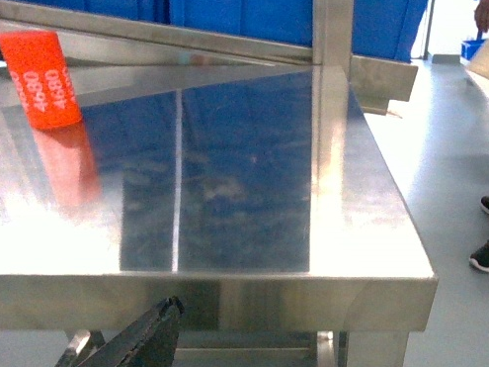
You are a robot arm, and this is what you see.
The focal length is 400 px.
(1) does the capacitor seen at (x=40, y=78) fall within 86 cm of gripper tips
Solution: Yep
